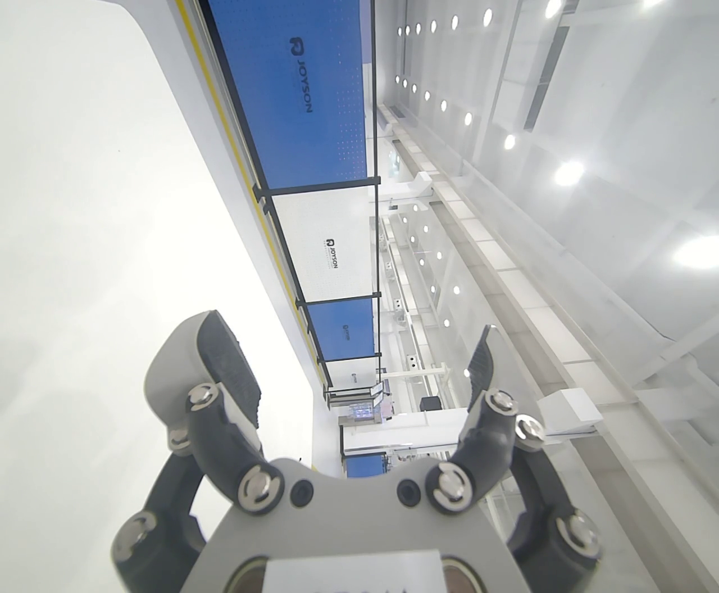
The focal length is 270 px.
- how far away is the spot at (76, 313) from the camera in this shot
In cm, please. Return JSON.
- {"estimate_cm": 19.1}
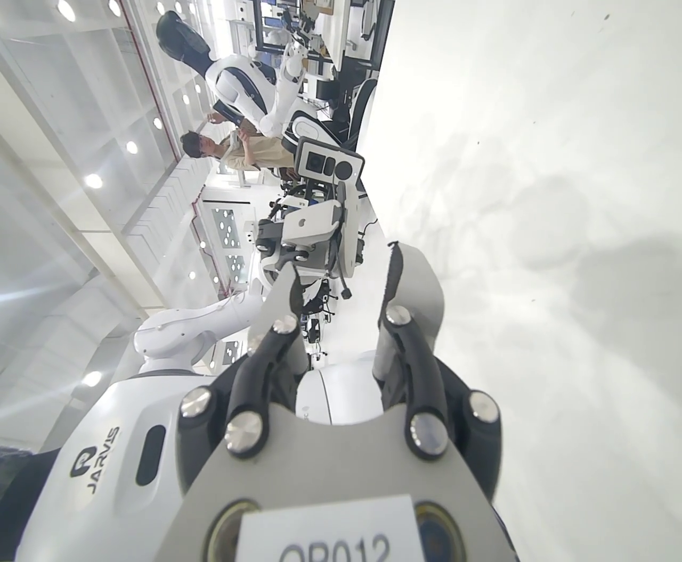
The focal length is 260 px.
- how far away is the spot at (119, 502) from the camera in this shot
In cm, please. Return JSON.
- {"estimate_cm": 29.1}
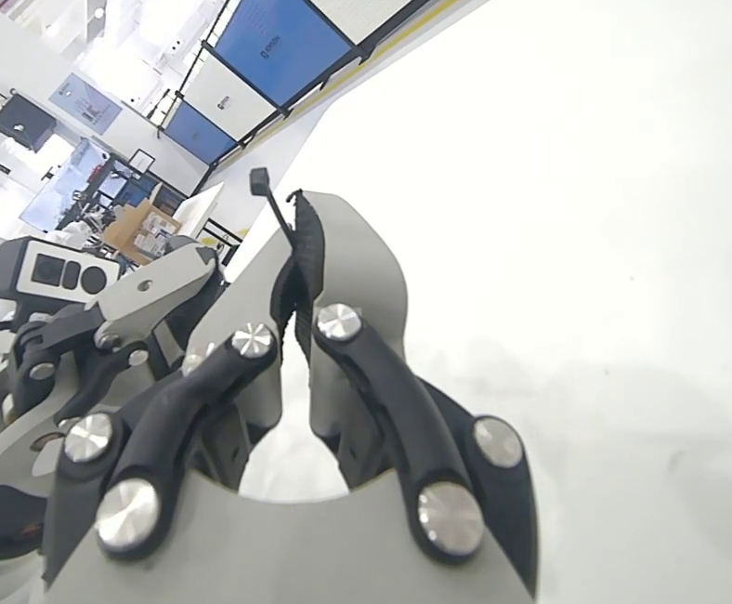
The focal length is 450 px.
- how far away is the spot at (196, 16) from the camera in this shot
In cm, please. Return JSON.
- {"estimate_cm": 463.3}
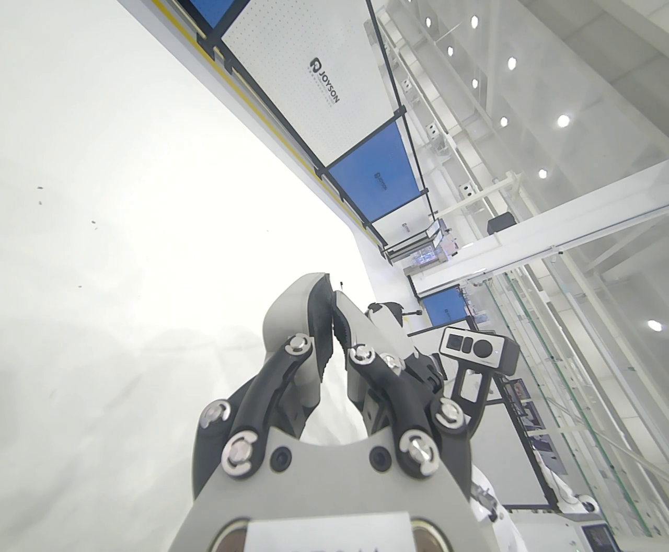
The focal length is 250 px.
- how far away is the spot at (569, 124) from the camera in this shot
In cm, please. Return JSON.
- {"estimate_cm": 309.4}
